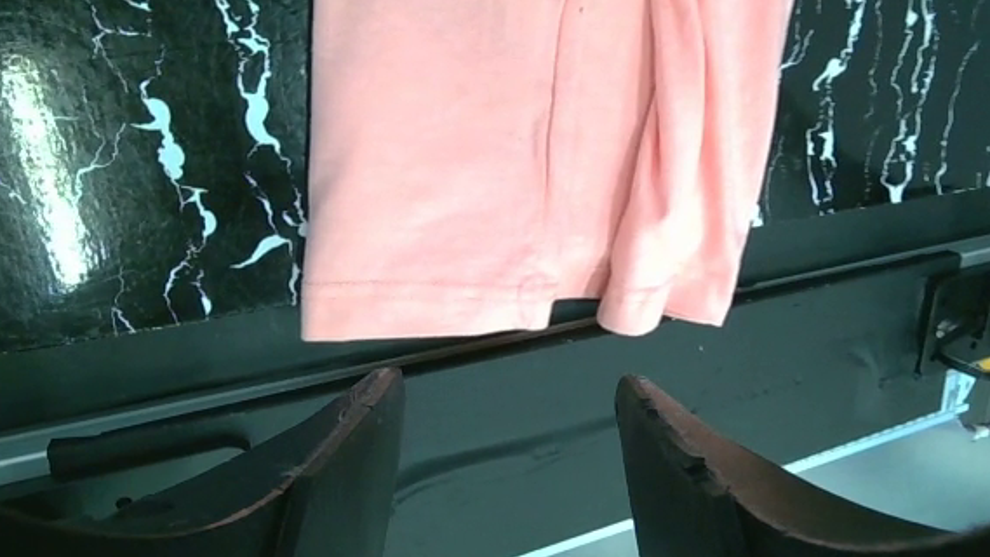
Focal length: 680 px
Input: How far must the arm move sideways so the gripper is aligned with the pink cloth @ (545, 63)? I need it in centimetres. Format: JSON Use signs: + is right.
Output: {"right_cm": 1.2}
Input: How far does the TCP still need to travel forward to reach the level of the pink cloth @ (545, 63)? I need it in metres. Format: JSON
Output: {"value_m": 0.180}
